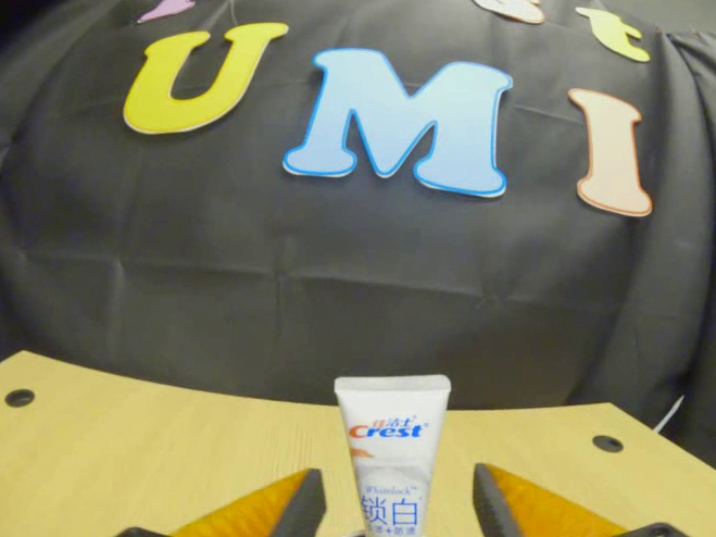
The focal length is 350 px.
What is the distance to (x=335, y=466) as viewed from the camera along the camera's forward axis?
0.349m

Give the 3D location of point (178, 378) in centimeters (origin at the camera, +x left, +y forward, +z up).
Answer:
(36.1, 58.9, -22.8)

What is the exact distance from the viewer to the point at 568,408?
1.721ft

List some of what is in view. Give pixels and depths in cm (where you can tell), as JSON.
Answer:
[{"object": "toothpaste", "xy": [392, 491], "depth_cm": 8.7}, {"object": "desktop", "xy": [121, 458]}]

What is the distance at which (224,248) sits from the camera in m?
0.608

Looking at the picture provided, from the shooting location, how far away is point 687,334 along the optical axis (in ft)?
1.863

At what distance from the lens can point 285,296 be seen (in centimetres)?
60.7

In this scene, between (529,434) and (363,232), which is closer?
(529,434)

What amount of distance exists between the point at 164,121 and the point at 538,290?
0.878m

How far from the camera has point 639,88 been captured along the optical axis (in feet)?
1.873

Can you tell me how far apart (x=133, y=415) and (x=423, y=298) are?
0.527m

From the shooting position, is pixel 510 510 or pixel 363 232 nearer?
pixel 510 510

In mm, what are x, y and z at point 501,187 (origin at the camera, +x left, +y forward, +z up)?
(-262, 600, 180)

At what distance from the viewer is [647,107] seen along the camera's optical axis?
0.569 m

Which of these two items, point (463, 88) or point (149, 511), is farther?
point (463, 88)

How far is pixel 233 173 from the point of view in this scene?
0.614 meters

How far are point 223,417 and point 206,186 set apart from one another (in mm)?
463

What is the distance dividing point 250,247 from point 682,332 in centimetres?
101.7
